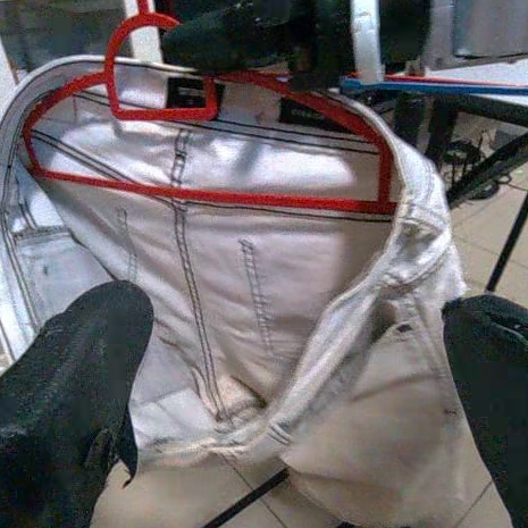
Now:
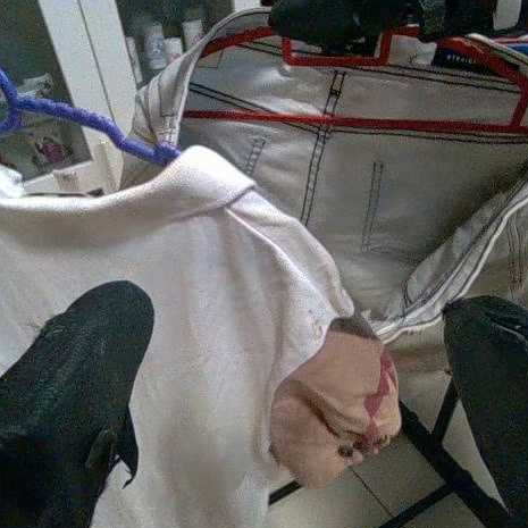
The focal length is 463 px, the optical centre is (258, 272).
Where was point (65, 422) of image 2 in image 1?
on the gripper
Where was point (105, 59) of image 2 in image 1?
out of view
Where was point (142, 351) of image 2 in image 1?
on the gripper
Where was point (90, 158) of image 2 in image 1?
out of view
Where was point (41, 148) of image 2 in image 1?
out of view
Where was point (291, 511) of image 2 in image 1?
out of view
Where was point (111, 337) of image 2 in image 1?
on the gripper
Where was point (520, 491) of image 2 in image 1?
on the gripper
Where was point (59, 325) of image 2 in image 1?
on the gripper
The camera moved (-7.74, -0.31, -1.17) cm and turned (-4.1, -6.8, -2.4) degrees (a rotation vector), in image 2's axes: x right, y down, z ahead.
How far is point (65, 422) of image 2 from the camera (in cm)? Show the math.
In image 1: it moves with the camera, so can't triangulate
Depth by eye ≈ 6.3 cm
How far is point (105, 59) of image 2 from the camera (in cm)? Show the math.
In image 1: out of view, so can't triangulate
Depth by eye ≈ 83.4 cm
